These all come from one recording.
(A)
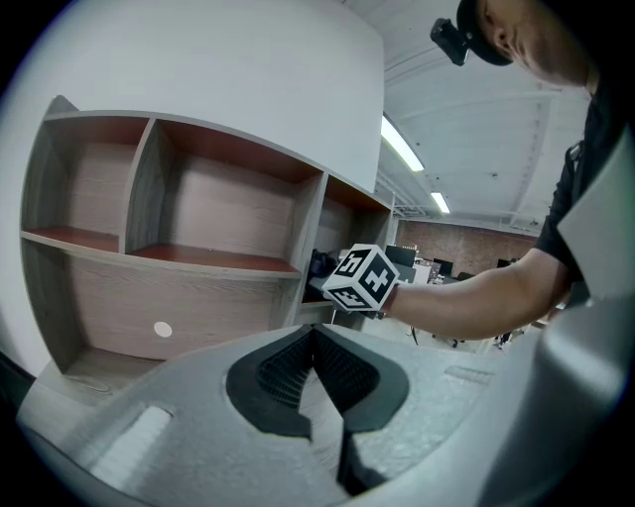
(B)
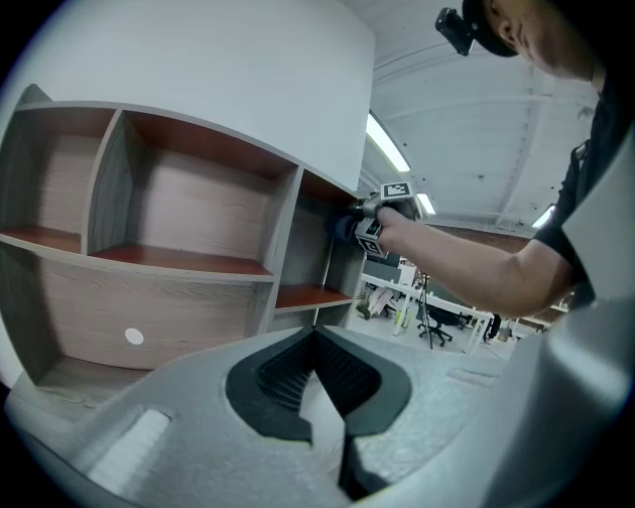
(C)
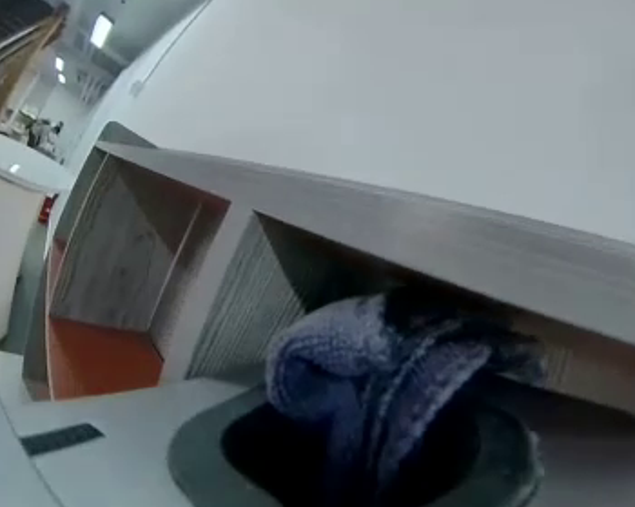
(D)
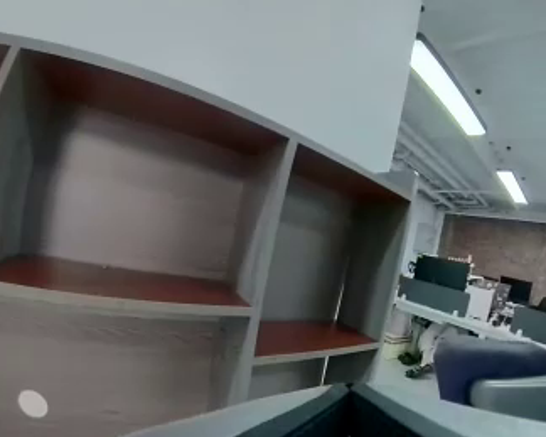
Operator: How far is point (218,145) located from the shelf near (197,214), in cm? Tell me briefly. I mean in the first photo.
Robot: approx 15.3 cm
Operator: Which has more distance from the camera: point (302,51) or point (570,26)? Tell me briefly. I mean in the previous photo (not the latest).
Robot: Farther: point (302,51)
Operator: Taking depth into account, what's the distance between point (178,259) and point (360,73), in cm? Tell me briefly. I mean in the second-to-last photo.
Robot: Looks like 33.4 cm.
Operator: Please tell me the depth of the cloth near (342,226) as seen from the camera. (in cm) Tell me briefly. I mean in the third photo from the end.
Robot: It's about 36.4 cm away.
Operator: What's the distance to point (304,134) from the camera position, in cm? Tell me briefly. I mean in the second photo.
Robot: I'd estimate 38.0 cm.
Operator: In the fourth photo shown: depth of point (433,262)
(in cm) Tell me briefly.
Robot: Point (433,262) sits about 222.5 cm away.
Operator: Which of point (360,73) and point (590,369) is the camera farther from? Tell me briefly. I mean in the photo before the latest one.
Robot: Point (360,73) is the more distant one.
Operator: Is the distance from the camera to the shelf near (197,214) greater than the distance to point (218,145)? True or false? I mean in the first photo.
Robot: True
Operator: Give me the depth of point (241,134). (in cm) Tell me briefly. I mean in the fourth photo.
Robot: I'd say 33.8 cm.
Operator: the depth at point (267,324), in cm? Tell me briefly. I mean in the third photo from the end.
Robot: 27.6 cm from the camera.
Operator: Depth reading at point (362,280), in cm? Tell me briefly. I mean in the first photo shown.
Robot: 17.9 cm from the camera.
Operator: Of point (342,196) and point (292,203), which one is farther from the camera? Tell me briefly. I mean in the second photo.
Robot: Point (342,196) is the more distant one.
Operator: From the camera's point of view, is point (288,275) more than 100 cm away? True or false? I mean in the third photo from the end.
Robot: False
